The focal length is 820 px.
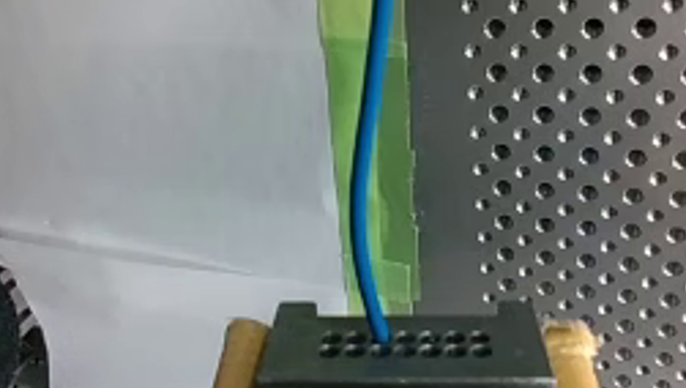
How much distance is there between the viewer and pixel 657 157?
357 millimetres

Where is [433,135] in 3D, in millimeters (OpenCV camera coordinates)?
(43, -28, 390)

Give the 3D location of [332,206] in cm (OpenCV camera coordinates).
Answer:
(-0.6, 0.7, 43.7)

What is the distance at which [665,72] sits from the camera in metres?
0.33

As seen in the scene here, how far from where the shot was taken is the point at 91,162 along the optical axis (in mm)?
498

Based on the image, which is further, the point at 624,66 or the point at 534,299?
the point at 534,299

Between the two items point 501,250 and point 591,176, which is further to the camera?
point 501,250

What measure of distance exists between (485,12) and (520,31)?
0.02 meters

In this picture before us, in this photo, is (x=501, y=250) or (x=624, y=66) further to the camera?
(x=501, y=250)

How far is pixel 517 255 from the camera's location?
412mm

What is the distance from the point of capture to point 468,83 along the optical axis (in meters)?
0.37

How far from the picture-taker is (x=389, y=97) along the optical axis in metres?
0.39

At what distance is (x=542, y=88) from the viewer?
35.7 centimetres

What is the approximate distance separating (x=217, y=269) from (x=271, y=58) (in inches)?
6.15

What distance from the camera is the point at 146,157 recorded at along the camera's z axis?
47.6 centimetres

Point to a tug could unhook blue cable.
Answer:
[364,157]

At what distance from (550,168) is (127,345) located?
34.7 cm

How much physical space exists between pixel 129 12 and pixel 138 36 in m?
0.01
